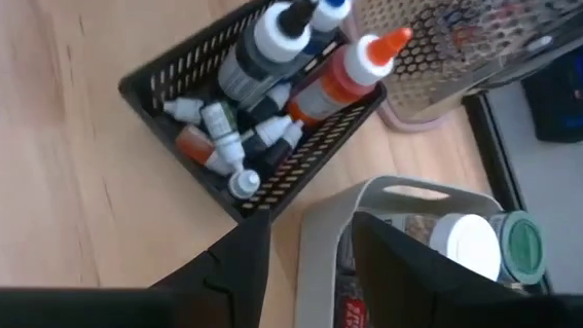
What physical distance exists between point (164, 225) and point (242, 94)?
101mm

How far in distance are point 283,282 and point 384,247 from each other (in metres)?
0.18

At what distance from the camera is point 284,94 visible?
0.26 metres

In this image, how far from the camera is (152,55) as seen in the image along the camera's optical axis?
23.9 centimetres

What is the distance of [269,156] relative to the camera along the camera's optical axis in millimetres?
241

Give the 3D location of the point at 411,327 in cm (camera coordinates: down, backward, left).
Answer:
(3.3, -6.7, -2.4)

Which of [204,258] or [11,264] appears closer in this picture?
[204,258]

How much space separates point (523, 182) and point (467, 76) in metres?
2.00

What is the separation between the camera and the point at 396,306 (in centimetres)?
7.4

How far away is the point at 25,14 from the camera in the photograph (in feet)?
0.68

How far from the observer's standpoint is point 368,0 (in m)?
0.30

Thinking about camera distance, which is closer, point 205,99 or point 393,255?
point 393,255

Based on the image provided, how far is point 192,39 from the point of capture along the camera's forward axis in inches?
7.80

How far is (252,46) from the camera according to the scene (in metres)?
0.18

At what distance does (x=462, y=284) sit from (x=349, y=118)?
0.659 feet

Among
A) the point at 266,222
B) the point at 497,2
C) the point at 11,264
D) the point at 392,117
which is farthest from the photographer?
the point at 392,117

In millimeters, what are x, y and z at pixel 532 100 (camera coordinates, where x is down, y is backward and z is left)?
(-390, -2043, -1473)

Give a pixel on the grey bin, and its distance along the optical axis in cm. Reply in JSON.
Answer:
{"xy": [321, 225], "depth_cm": 22.7}
